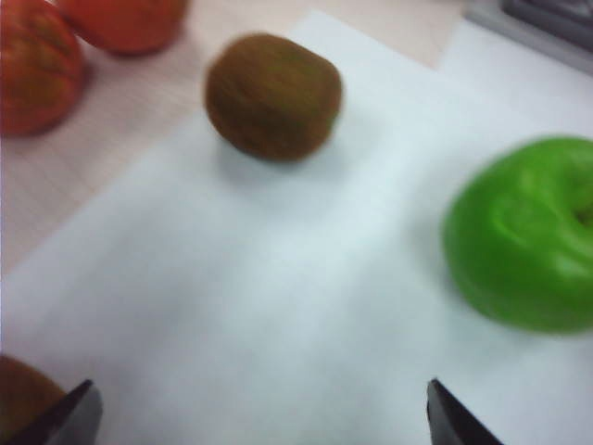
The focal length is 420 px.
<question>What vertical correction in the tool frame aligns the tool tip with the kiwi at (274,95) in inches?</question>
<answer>Up by 1.2 in.</answer>
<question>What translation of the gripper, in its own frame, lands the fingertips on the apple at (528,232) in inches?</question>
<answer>Right by 3.3 in, up by 0.2 in, forward by 2.3 in.</answer>
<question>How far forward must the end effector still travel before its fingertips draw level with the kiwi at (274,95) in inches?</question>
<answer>5.1 in.</answer>
